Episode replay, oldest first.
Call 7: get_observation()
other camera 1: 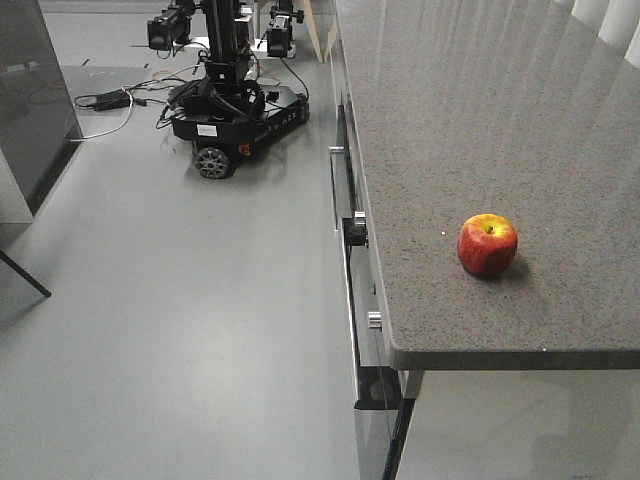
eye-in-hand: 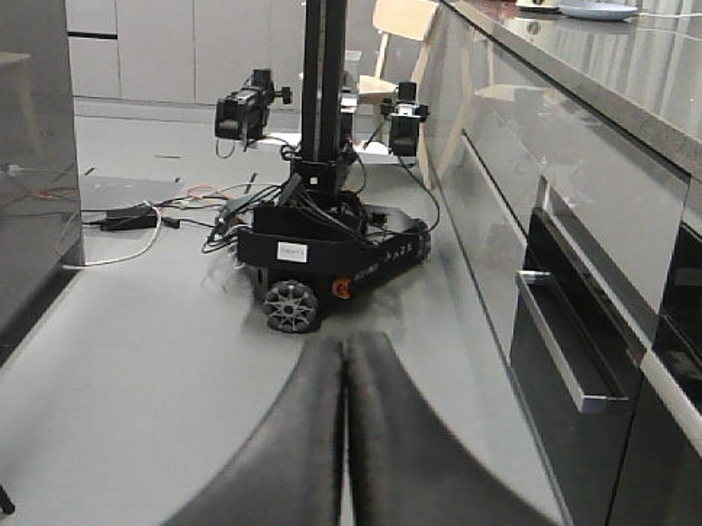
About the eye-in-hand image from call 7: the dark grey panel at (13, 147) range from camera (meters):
1.70
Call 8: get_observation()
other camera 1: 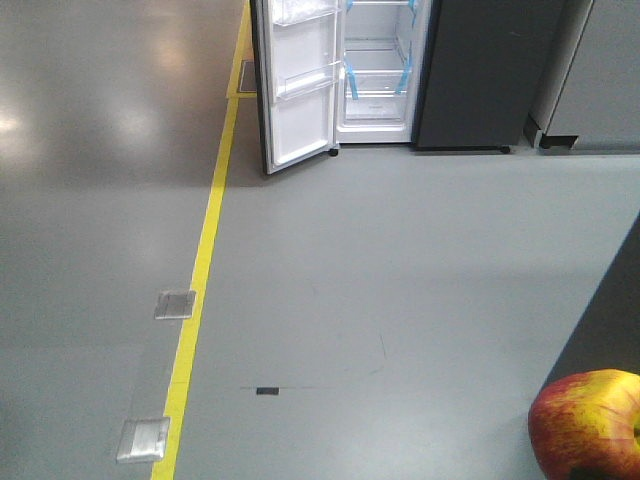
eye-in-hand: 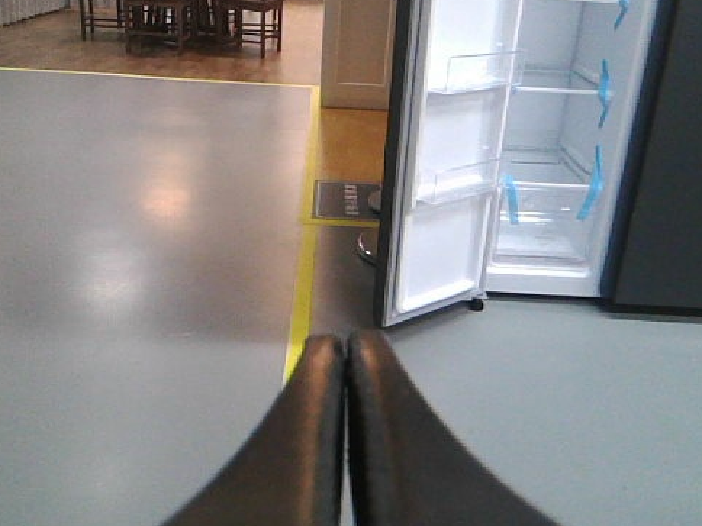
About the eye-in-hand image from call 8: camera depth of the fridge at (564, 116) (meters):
2.36
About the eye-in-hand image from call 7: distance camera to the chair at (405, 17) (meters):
3.03
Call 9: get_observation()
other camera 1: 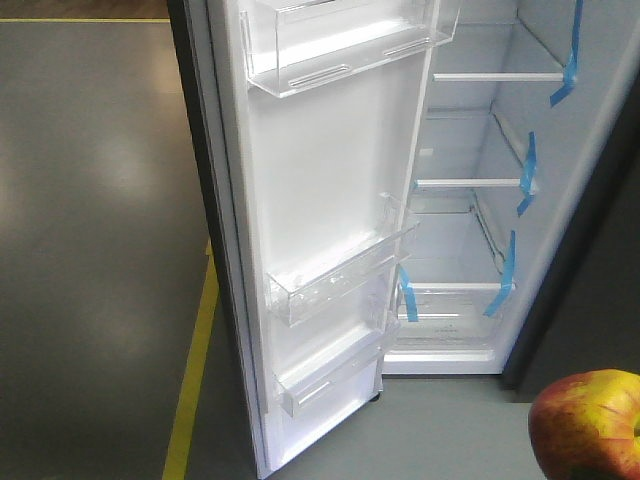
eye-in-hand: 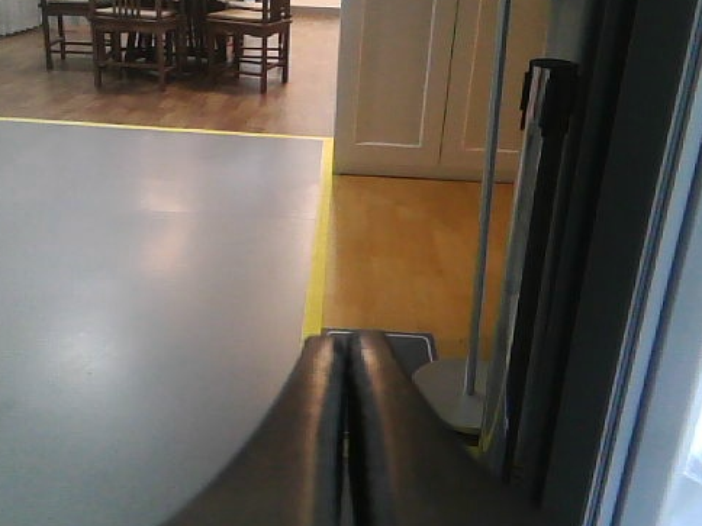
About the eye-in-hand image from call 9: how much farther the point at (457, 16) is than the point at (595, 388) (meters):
2.59
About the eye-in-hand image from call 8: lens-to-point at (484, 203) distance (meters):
1.90
